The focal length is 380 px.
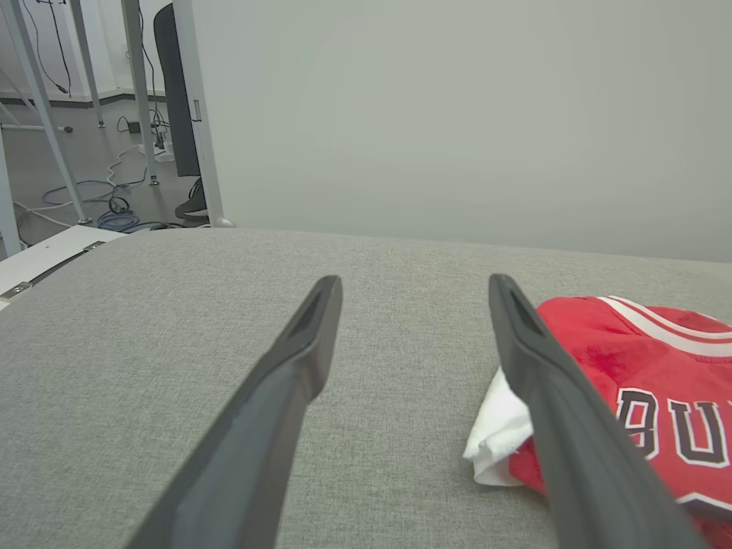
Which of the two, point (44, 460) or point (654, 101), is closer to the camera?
point (44, 460)

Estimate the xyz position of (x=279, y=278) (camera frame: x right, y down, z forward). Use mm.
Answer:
(-80, 3, 358)

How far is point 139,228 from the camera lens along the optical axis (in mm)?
1182

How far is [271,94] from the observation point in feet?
1.949

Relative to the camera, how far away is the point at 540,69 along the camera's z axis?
1.713ft

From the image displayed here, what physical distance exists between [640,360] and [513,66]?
1.546 ft

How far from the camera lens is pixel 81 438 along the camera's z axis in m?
0.225

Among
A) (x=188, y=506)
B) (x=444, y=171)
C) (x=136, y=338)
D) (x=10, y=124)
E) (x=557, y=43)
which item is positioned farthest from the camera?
(x=10, y=124)

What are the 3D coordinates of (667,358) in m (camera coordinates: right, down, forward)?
(0.204, 0.058, 0.233)

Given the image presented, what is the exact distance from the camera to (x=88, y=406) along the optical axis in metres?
0.243

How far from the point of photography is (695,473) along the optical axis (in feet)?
0.539

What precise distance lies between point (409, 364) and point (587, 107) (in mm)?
531

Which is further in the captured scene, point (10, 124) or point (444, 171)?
point (10, 124)

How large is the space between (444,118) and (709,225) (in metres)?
0.539

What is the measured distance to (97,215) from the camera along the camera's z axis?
1.265m

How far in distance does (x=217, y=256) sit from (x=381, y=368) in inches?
8.95

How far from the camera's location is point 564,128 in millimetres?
564

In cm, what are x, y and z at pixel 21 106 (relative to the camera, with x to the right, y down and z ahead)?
(-210.2, -102.8, 232.3)

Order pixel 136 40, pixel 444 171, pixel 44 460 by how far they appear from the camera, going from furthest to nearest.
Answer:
pixel 136 40 > pixel 444 171 > pixel 44 460

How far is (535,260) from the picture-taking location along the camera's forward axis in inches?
16.32

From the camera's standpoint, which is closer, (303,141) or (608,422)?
(608,422)

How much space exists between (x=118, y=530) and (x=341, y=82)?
577 millimetres

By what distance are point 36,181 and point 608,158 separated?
75.42 inches
